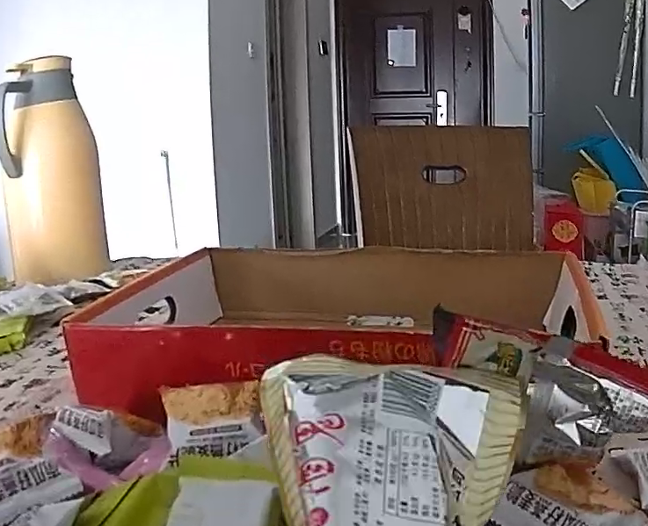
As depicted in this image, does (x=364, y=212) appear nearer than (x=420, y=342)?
No

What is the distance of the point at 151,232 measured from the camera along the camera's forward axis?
3.175 m

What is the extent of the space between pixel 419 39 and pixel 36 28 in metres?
2.845

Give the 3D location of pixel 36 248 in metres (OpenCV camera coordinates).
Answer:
(-0.382, -0.035, 0.817)

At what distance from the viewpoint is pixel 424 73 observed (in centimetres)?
487.5

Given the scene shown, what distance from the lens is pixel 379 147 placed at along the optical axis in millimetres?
1390

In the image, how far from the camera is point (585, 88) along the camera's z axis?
298.1cm

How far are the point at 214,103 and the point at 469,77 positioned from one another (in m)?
2.447

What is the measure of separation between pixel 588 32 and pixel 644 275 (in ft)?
8.582

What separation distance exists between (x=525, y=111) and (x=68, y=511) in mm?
4918

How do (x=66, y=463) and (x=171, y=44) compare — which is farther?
(x=171, y=44)

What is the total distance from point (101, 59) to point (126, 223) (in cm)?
85.2

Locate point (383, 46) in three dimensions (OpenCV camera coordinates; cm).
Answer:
(42.7, -170.1, 490.2)

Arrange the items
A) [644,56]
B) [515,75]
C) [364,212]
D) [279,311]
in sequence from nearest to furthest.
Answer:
[279,311] → [364,212] → [644,56] → [515,75]

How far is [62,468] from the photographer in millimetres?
276

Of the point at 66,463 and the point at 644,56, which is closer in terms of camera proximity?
the point at 66,463

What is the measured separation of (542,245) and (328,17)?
337.3 centimetres

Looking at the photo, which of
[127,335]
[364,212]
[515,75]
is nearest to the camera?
[127,335]

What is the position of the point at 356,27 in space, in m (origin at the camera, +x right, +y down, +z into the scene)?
(0.218, -1.866, 4.915)

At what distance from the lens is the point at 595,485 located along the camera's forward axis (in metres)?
0.289

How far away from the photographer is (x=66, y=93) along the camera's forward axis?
82.6 cm

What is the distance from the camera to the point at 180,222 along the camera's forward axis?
313.3 centimetres

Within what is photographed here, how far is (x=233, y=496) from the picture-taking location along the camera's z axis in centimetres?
24.6
